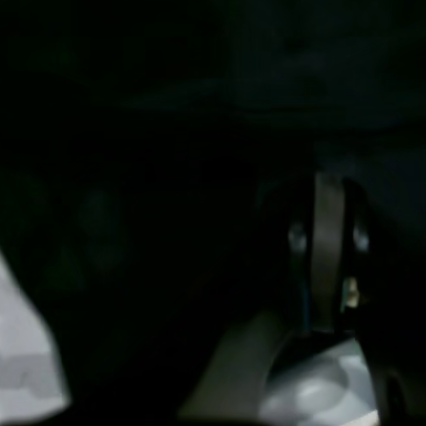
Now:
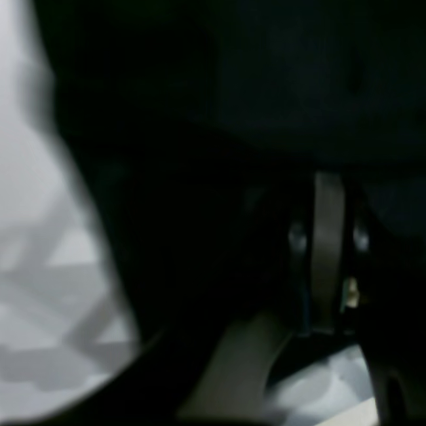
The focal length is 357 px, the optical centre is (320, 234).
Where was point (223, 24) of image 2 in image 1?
out of view
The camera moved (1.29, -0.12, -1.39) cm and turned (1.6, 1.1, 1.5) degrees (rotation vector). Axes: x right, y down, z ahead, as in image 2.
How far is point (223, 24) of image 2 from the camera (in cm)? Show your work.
Same point in image 1: out of view, so can't triangulate
Estimated depth ≈ 12.5 cm
